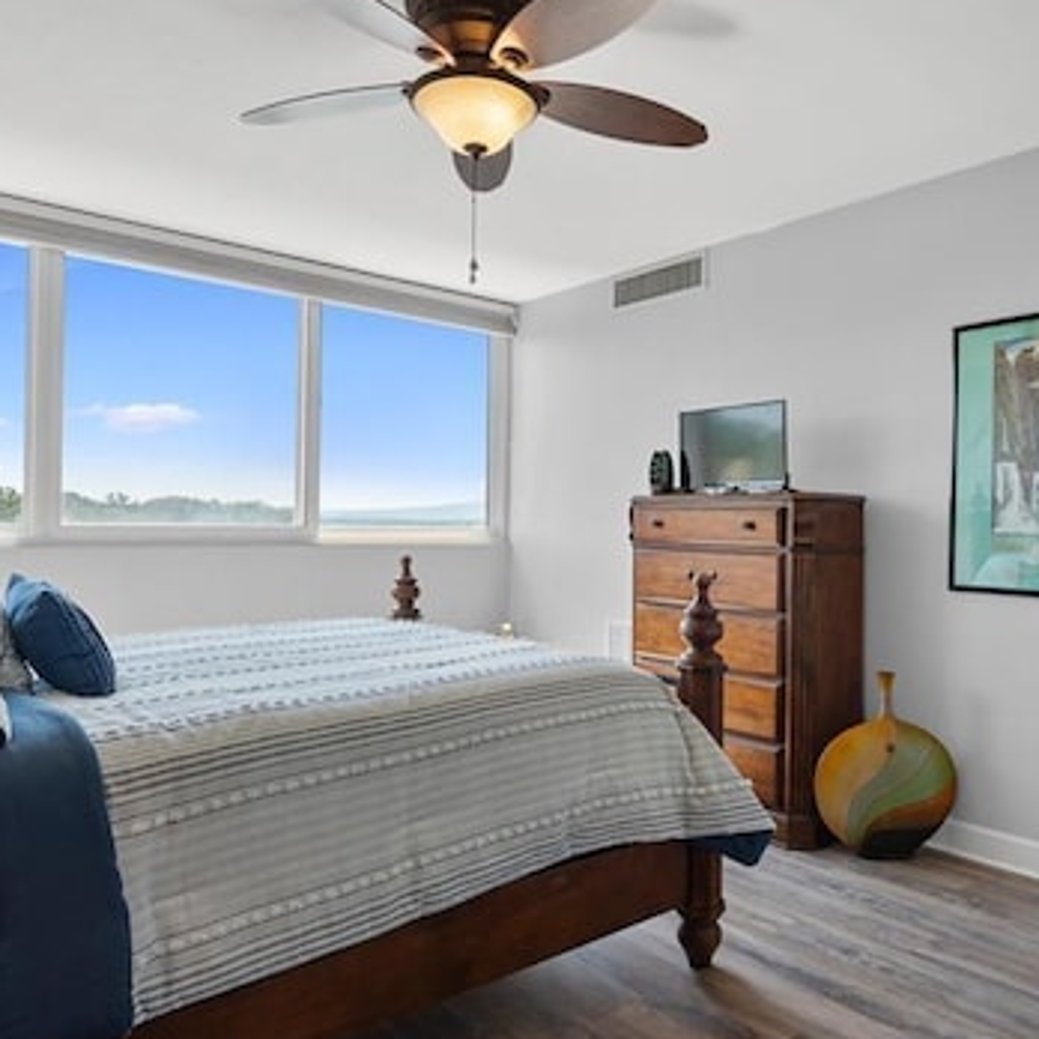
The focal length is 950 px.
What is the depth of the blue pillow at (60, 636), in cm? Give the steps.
Edge pixels: (11, 576), (110, 695)
Real size ~ 32.0 cm
Size in pixels = sqrt((110 - 11)**2 + (695 - 576)**2) = 155 px
Depth = focal length * real size / size in pixels = 950 * 32.0 / 155 = 196.1 cm
